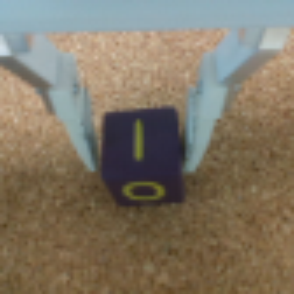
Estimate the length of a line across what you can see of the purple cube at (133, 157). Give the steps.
Actual size ≈ 3.4 cm
Endpoints: (102, 160), (178, 154)
Apparent size = √((178 − 102)² + (160 − 154)²) = 76 px
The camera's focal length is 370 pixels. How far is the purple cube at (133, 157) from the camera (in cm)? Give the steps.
Distance = focal length × actual size / apparent size = 370 × 3.4 / 76 = 16.6 cm
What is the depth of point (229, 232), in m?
0.174
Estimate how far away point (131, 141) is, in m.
0.167
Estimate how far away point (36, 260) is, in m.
0.179
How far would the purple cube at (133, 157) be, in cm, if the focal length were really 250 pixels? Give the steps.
Distance = focal length × actual size / apparent size = 250 × 3.4 / 76 = 11.2 cm
